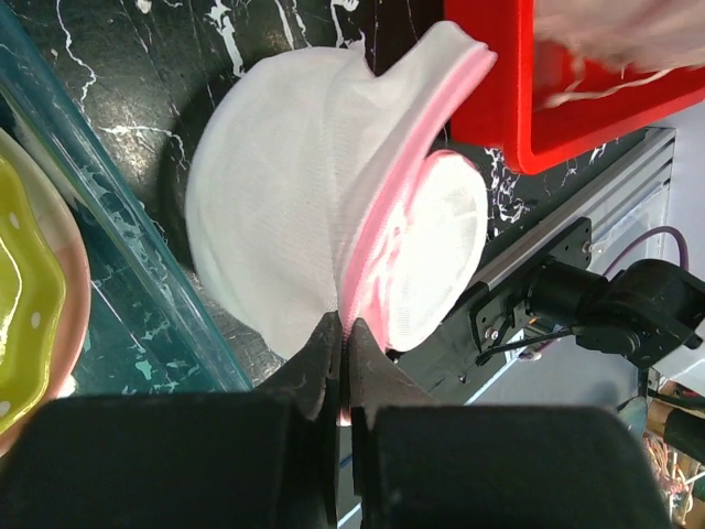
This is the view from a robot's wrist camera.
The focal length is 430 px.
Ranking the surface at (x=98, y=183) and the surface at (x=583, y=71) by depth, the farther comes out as the surface at (x=583, y=71).
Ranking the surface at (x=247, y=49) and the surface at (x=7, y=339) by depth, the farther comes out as the surface at (x=247, y=49).
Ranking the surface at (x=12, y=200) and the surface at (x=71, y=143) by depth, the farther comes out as the surface at (x=12, y=200).
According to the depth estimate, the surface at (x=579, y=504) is 31 millimetres from the camera.
